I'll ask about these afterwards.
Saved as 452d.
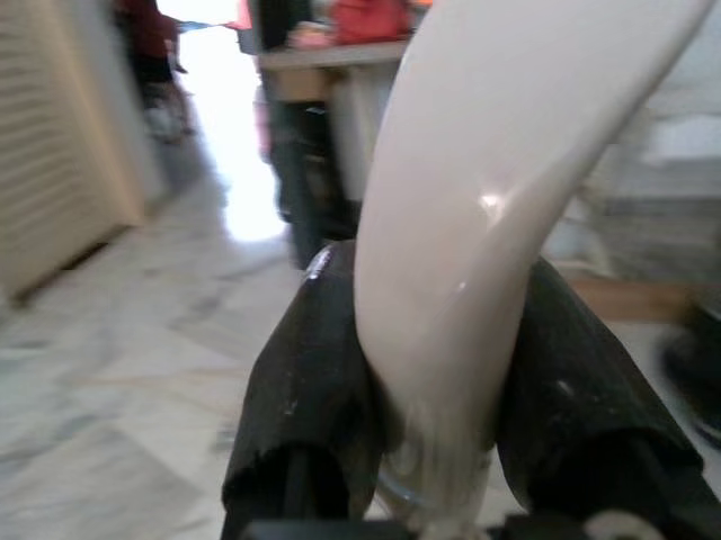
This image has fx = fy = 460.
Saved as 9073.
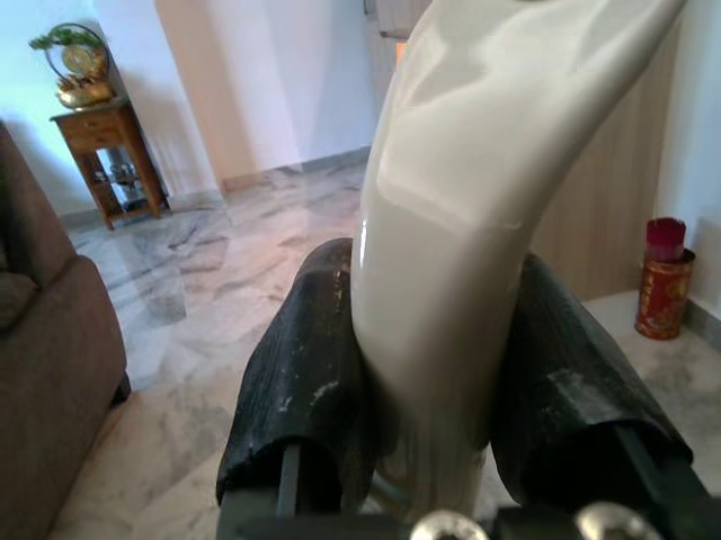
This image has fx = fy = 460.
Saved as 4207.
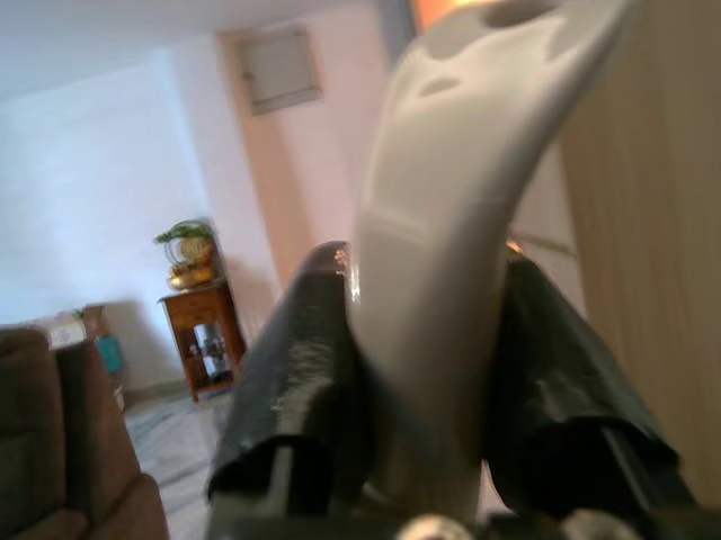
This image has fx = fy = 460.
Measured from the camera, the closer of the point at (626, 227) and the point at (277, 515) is the point at (277, 515).
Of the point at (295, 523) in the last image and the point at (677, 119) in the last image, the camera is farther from the point at (677, 119) in the last image.
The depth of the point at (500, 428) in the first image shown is 7 cm.
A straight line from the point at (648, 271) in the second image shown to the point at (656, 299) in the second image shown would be 7 cm long.
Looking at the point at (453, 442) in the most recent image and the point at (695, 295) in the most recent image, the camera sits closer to the point at (453, 442) in the most recent image.
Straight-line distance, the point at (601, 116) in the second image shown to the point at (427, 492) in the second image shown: 7 cm.
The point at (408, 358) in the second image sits 6 cm from the camera.
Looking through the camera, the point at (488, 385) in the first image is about 6 cm away.
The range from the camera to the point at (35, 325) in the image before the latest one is 94 cm.
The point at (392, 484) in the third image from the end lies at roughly 7 cm from the camera.
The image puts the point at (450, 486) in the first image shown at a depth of 7 cm.
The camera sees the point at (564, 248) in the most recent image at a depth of 103 cm.
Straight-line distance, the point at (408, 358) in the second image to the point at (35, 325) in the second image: 111 cm.
